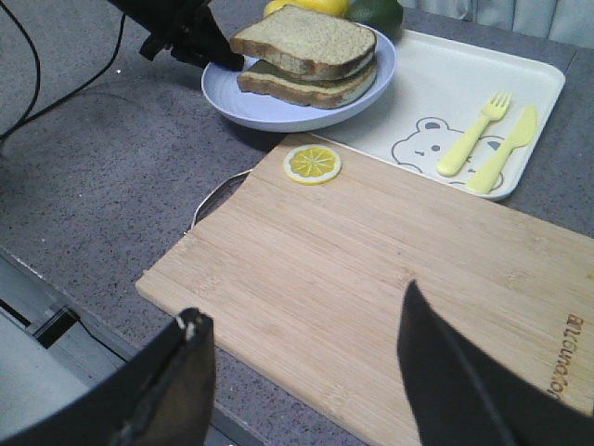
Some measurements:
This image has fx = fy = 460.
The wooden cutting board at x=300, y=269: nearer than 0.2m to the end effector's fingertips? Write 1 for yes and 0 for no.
0
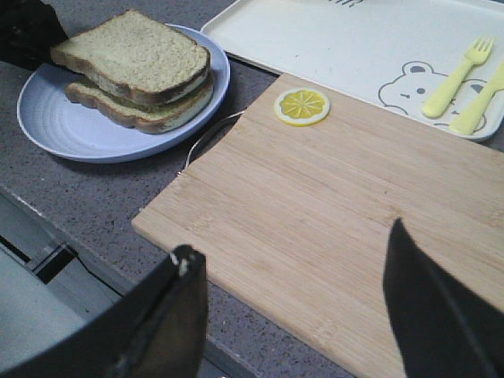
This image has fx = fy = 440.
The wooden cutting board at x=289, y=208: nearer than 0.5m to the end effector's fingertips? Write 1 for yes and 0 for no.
1
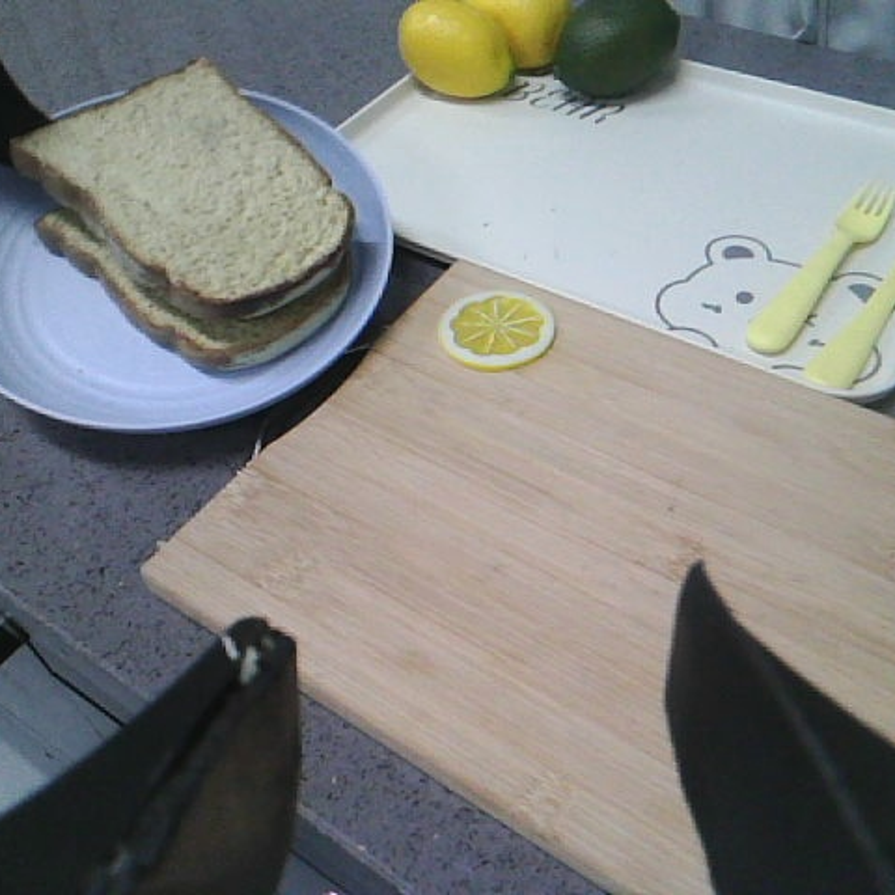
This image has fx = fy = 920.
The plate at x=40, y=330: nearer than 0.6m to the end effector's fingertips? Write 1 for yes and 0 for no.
1
